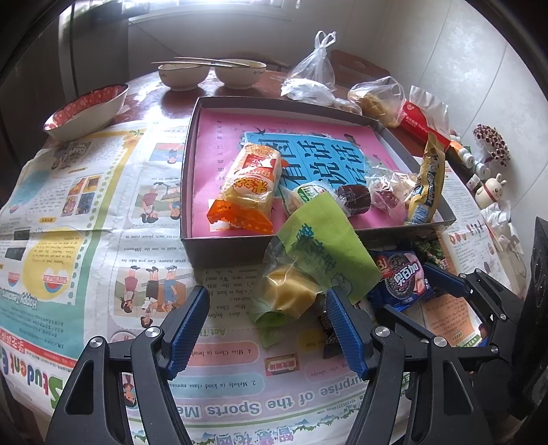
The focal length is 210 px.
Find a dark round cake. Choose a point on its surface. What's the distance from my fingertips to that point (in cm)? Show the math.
Where the fingertips would meet: pixel (269, 289), depth: about 13.1 cm
Dark round cake: pixel (355, 199), depth: about 17.0 cm
Ahead = object depth - fingertip depth = 17.0 - 13.1 = 3.9 cm
Right of the fingertips: about 7.3 cm
Down from the fingertips: about -6.5 cm
Straight-line distance = sqrt(ahead^2 + right^2 + down^2) = sqrt(3.9^2 + 7.3^2 + (-6.5)^2) = 10.5 cm
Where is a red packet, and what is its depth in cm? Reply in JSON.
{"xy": [423, 127], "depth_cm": 39.0}
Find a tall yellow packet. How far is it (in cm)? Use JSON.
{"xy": [426, 181], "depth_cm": 16.4}
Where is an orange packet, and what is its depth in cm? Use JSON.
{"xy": [248, 185], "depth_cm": 14.8}
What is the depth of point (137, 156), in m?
0.198
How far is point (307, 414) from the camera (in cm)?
9.9
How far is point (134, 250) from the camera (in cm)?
14.1
